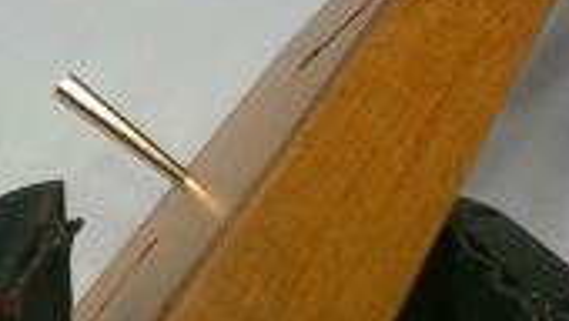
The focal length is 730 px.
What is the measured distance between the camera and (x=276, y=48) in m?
0.271

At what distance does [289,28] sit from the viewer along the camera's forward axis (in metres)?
0.279

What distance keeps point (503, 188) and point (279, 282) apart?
6.25 inches

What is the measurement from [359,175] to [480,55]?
0.082ft

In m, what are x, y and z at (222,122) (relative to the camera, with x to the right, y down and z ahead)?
(-0.021, -0.012, 0.240)

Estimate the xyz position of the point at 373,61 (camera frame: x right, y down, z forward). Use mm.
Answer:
(9, -11, 84)

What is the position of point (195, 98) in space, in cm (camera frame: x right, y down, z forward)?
(-3.2, -2.1, 25.5)

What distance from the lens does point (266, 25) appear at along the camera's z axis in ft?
0.929

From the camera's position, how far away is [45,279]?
80mm

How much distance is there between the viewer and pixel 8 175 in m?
0.232

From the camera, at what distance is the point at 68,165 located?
234 millimetres

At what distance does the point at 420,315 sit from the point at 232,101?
16.6cm

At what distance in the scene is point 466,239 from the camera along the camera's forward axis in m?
0.086

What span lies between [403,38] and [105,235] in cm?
14.6

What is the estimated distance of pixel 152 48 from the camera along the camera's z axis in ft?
0.912

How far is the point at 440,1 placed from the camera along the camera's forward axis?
0.302 feet
